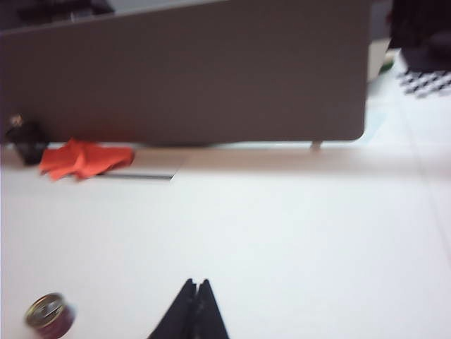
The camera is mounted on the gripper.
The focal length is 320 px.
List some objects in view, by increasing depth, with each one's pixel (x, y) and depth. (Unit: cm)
small metal can: [50, 316], 44.2 cm
dark gray divider panel: [230, 70], 66.4 cm
orange cloth: [83, 159], 82.6 cm
black container: [28, 139], 89.9 cm
black and white checkerboard: [421, 85], 92.7 cm

